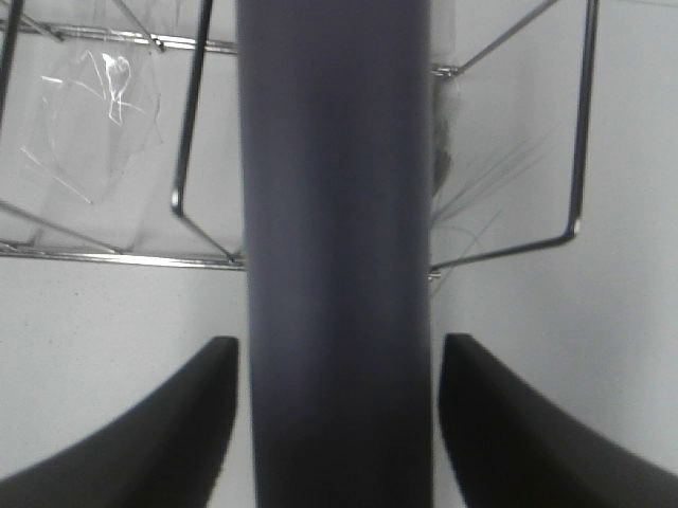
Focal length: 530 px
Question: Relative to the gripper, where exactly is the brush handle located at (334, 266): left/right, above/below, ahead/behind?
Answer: left: 1 mm, up: 31 mm, back: 9 mm

